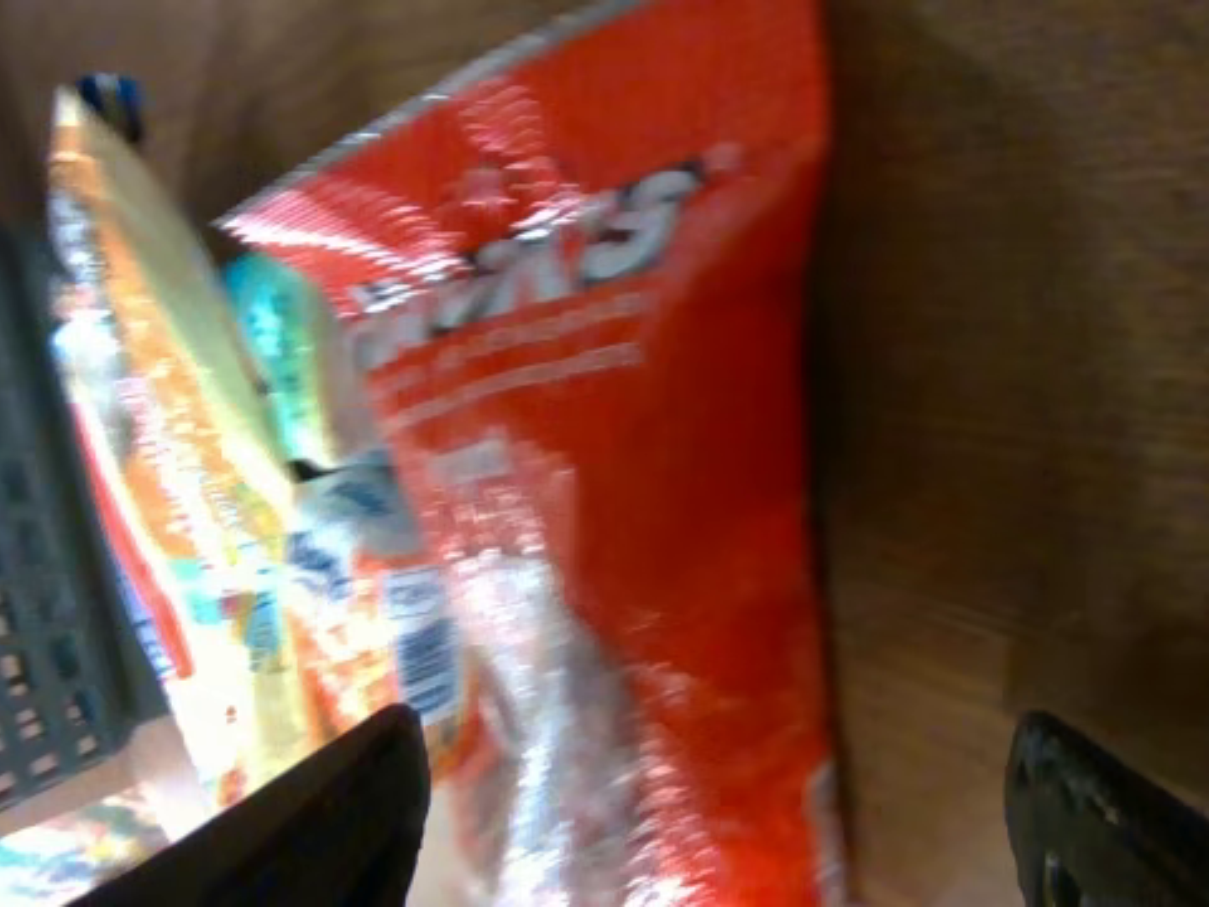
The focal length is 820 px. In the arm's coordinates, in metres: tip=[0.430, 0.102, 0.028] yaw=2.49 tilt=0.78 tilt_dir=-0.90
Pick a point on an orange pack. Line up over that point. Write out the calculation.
Orange pack: pixel (545, 235)
Where the gripper would land: (777, 710)
Gap right in the picture ≈ -0.040 m
Gap up in the picture ≈ 0.057 m
Picture right, in the arm's axes = (cos(yaw), sin(yaw)) = (cos(2.49), sin(2.49)) = (-0.795, 0.606)
Picture up, in the arm's axes = (-sin(yaw), cos(yaw)) = (-0.606, -0.795)
Move = gap right * picture right + gap up * picture up = -0.040 * (-0.795, 0.606) + 0.057 * (-0.606, -0.795) = (-0.003, -0.070) m
Target = tip + move = (0.430, 0.102) + (-0.003, -0.070) = (0.427, 0.032) m
Length of the move = sqrt((-0.003)^2 + (-0.070)^2) = 0.070 m
Lined up to begin with (within 0.02 m)? 0.070 >= 0.02, so no
